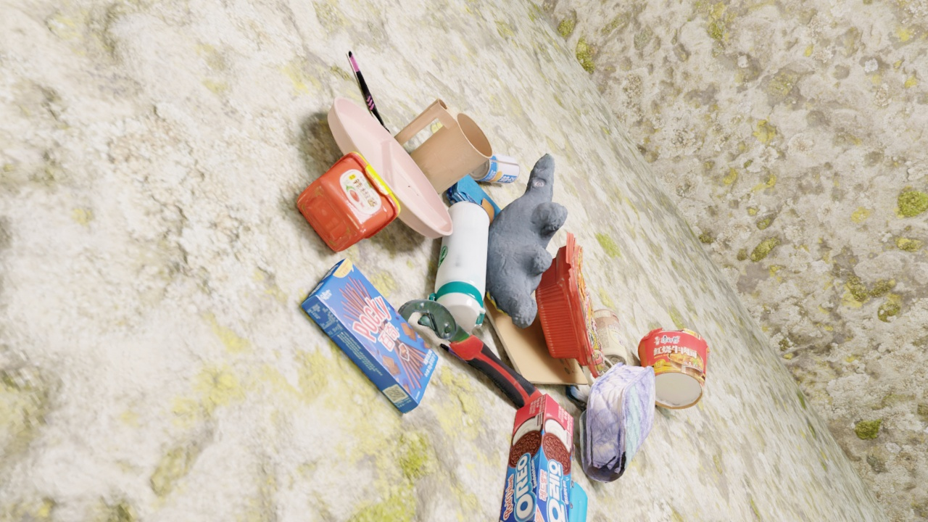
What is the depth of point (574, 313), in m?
0.965
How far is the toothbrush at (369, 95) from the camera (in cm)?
100.7
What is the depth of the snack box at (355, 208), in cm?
74.5
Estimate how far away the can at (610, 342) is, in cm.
118.1
